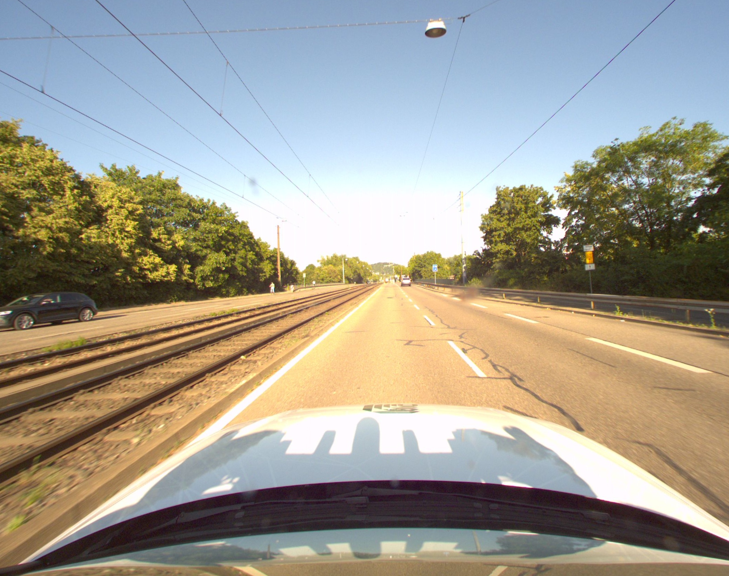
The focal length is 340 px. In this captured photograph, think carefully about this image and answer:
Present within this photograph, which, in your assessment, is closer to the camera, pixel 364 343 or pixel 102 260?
pixel 364 343

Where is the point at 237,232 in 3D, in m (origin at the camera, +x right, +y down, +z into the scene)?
(-16.65, -7.40, 45.68)

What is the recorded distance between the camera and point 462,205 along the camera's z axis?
43.5m

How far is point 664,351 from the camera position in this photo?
6223 millimetres

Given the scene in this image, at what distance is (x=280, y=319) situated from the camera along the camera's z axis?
13727mm

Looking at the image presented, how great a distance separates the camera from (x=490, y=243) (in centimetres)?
3310

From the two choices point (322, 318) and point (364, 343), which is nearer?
point (364, 343)

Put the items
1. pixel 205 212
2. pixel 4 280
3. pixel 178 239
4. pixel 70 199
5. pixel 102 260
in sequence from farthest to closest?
pixel 205 212, pixel 178 239, pixel 102 260, pixel 70 199, pixel 4 280

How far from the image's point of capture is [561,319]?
11486 mm

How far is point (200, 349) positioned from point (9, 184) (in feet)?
71.4

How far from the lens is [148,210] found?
115ft

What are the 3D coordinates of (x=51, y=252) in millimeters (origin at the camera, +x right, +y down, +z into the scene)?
(-19327, -2245, 22105)

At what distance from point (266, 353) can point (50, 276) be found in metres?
26.3

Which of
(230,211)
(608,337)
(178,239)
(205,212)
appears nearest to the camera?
(608,337)

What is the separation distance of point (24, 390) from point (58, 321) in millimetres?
16107

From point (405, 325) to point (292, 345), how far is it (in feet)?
15.6

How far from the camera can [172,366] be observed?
673cm

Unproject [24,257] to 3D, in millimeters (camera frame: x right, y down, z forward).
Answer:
(-19866, -1824, 21011)

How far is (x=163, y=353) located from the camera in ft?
25.8

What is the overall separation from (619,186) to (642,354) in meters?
17.0

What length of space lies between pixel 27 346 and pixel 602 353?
48.1 ft

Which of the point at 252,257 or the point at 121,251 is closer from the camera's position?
the point at 121,251

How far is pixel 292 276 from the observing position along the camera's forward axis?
74.1 meters
